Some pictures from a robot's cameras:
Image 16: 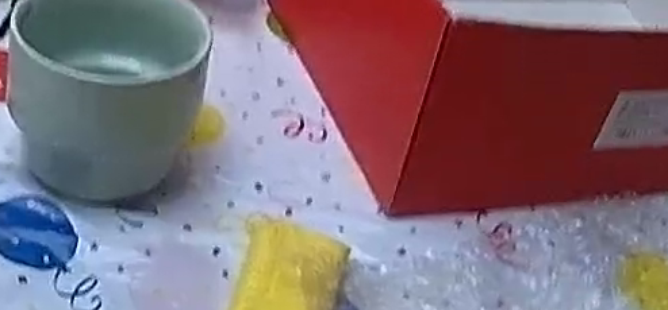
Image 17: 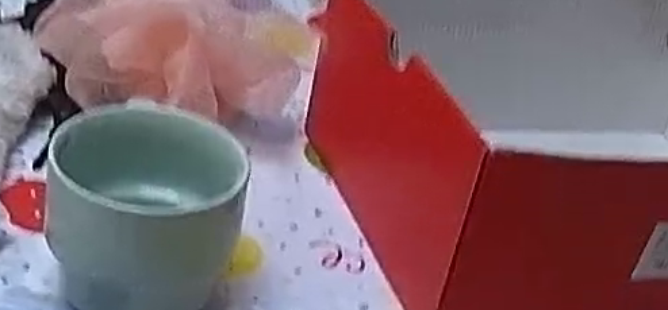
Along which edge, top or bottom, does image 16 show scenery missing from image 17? bottom
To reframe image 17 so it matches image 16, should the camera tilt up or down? down
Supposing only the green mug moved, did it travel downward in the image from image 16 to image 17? yes
